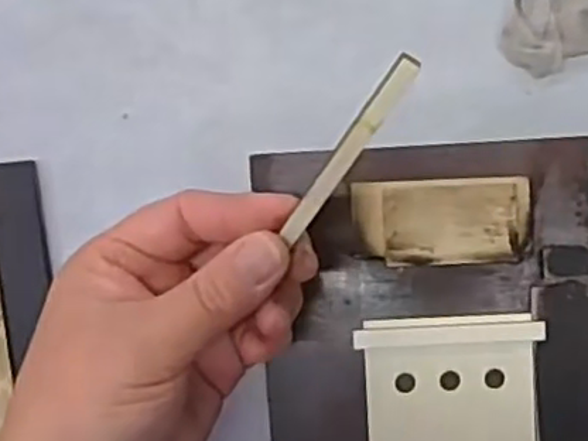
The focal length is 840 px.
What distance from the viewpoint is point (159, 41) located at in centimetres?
37.6

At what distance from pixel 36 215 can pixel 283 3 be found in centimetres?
13.8

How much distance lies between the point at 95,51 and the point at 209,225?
126 mm

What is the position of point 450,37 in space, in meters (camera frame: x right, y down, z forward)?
(0.068, -0.077, 0.362)

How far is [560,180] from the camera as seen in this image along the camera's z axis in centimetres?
34.3

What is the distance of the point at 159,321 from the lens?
267 millimetres

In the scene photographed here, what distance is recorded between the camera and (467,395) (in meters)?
0.34

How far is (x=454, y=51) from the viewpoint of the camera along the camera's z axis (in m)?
0.36

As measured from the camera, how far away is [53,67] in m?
0.38

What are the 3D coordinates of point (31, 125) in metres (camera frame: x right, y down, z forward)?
(-0.107, -0.038, 0.380)

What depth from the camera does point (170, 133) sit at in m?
0.37

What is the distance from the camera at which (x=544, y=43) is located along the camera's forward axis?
1.141 feet

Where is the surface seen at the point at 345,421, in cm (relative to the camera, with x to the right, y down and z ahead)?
(2.2, 8.5, 34.7)

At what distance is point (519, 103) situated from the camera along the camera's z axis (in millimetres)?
360
